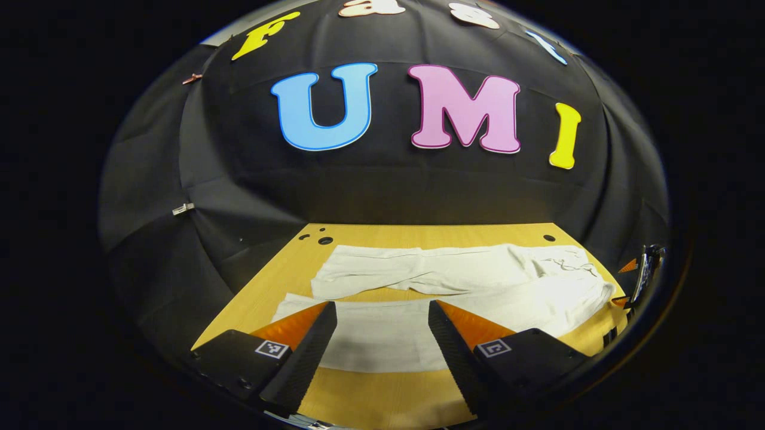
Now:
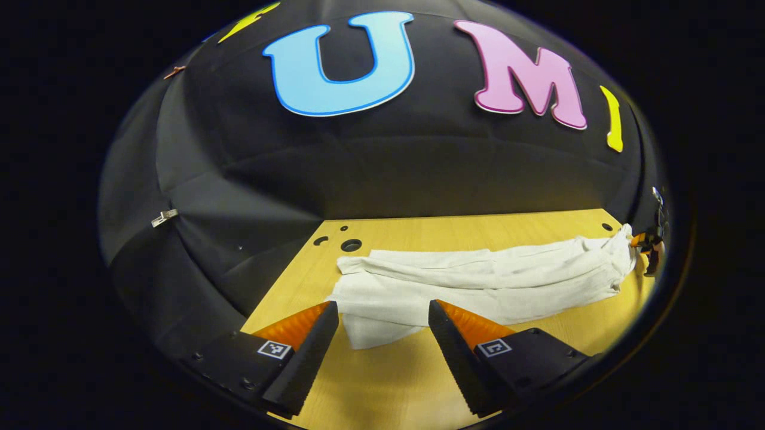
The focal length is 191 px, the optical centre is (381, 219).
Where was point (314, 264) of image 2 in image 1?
[295, 253]
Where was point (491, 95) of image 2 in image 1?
[424, 135]
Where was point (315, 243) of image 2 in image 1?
[300, 239]
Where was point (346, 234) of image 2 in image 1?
[323, 233]
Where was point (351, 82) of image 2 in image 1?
[329, 127]
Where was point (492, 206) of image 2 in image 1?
[434, 218]
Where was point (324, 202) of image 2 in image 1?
[309, 210]
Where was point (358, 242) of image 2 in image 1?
[331, 239]
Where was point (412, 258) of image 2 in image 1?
[363, 250]
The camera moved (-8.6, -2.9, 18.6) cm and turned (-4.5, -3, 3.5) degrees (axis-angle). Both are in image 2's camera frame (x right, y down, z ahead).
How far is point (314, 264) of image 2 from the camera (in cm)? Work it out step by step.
Match in image 1: (295, 253)
Lens distortion: too large to triangulate
Depth by eye ≈ 42.9 cm
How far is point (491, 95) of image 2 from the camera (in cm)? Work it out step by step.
Match in image 1: (424, 135)
Lens distortion: too large to triangulate
Depth by eye ≈ 25.0 cm
